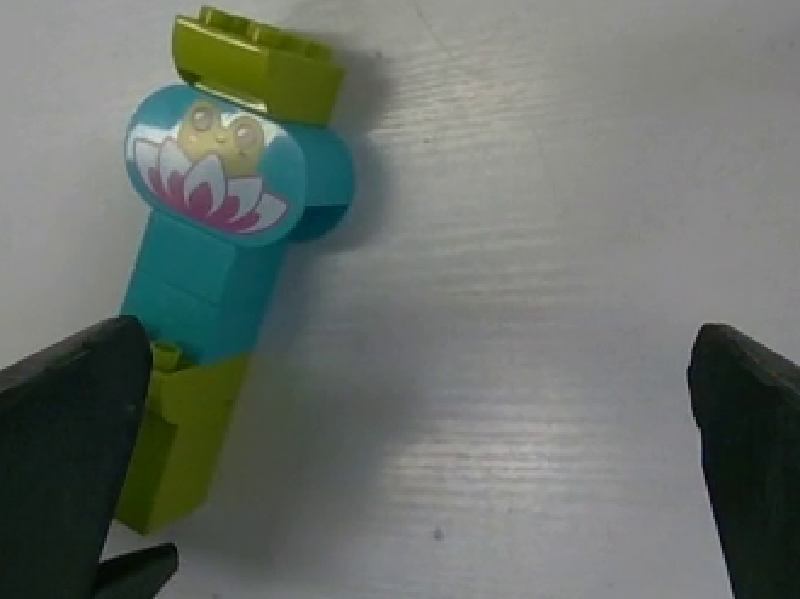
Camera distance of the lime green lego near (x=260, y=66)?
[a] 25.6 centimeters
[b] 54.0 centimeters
[a]

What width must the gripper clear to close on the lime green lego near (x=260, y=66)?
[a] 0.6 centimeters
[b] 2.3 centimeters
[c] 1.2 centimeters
[b]

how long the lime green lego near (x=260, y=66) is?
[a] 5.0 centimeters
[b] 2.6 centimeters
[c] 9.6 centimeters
[a]

